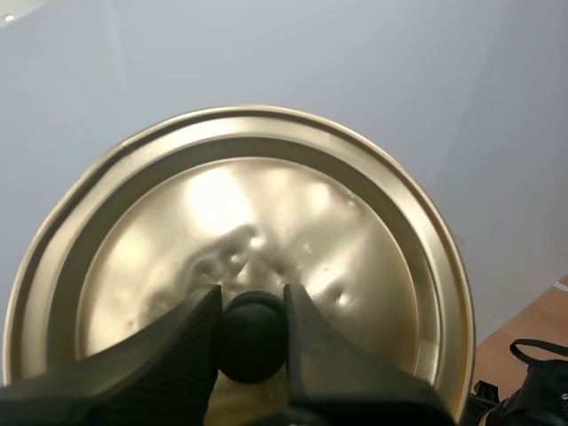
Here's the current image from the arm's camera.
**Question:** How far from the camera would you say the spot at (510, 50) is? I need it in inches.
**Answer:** 20.4 in

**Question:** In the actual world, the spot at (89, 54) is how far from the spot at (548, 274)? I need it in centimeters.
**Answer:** 81.3 cm

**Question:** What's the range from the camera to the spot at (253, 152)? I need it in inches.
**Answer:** 5.9 in

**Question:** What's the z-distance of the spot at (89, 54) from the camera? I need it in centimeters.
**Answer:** 35.6 cm

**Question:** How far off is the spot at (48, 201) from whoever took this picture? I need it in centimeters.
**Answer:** 38.0 cm

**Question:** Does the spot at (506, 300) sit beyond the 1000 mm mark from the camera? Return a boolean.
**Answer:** false

